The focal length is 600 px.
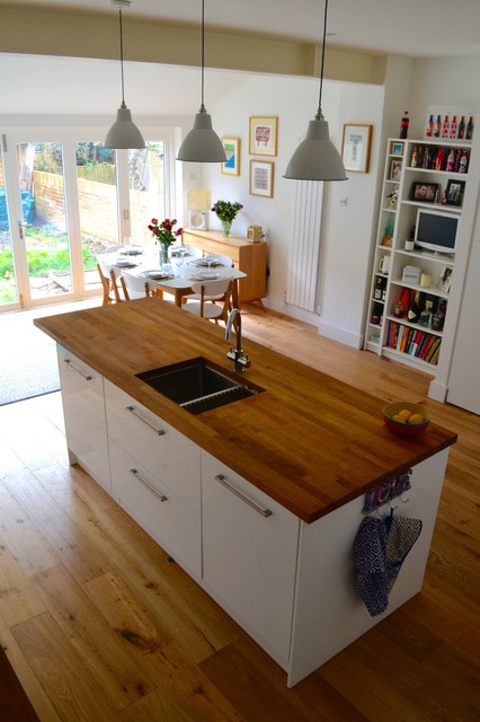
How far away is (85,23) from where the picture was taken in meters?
3.65

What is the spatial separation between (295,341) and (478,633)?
3.75 m

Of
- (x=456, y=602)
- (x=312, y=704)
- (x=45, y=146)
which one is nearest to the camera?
(x=312, y=704)

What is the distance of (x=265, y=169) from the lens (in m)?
6.61

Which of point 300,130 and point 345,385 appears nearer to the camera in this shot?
point 345,385

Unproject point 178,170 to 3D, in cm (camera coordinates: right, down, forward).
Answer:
(-76, -234, 744)

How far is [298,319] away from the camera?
677cm

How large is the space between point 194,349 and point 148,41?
7.02 feet

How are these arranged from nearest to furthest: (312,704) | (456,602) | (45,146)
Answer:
(312,704) < (456,602) < (45,146)

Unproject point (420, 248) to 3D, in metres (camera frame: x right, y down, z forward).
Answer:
(1.61, -1.00, 5.37)

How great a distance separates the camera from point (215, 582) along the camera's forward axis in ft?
8.86

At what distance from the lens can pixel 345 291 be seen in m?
5.96

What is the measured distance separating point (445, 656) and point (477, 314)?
8.82 feet

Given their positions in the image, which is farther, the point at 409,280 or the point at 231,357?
the point at 409,280

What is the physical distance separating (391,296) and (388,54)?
2.01 metres

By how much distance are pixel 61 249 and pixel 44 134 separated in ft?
4.07

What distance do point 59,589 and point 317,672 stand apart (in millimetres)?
1261

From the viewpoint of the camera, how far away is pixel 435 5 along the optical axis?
9.68ft

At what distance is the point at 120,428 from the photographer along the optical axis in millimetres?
3092

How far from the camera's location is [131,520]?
133 inches

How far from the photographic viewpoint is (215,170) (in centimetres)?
736

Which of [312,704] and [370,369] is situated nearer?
[312,704]

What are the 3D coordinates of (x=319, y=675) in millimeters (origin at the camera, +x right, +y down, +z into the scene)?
(325, 1285, 2475)
